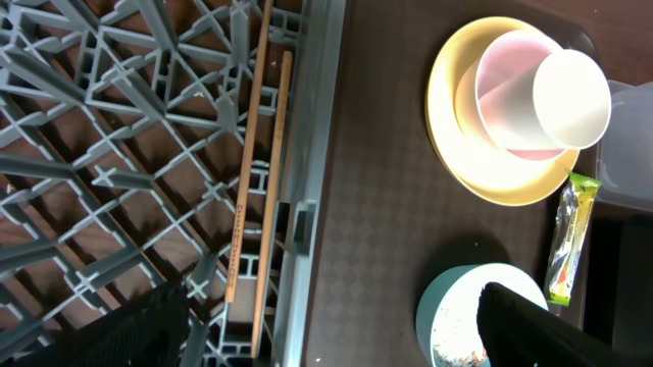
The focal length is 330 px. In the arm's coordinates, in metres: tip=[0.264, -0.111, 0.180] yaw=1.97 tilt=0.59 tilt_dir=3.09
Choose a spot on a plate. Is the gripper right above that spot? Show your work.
Plate: pixel (513, 181)
Going straight down, the gripper lands at: (266, 241)
Error right in the image ≈ 0.243 m
Error up in the image ≈ 0.054 m
Image right, in the arm's axes = (cos(yaw), sin(yaw)) = (cos(1.97), sin(1.97)) = (-0.389, 0.921)
Image up, in the arm's axes = (-sin(yaw), cos(yaw)) = (-0.921, -0.389)
Move = error right × image right + error up × image up = 0.243 × (-0.389, 0.921) + 0.054 × (-0.921, -0.389) = (-0.144, 0.203) m
Target = tip + move = (0.264, -0.111) + (-0.144, 0.203) = (0.120, 0.092) m
Distance to move = √((-0.144)² + 0.203²) = 0.249 m
Lined up (within 0.02 m)? 0.249 ≥ 0.02, so no
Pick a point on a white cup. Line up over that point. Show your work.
White cup: pixel (545, 111)
Going straight down, the gripper lands at: (266, 241)
Error right in the image ≈ 0.194 m
Error up in the image ≈ 0.099 m
Image right, in the arm's axes = (cos(yaw), sin(yaw)) = (cos(1.97), sin(1.97)) = (-0.389, 0.921)
Image up, in the arm's axes = (-sin(yaw), cos(yaw)) = (-0.921, -0.389)
Move = error right × image right + error up × image up = 0.194 × (-0.389, 0.921) + 0.099 × (-0.921, -0.389) = (-0.167, 0.140) m
Target = tip + move = (0.264, -0.111) + (-0.167, 0.140) = (0.097, 0.029) m
Distance to move = √((-0.167)² + 0.140²) = 0.218 m
Lined up to begin with (within 0.02 m)? 0.218 ≥ 0.02, so no
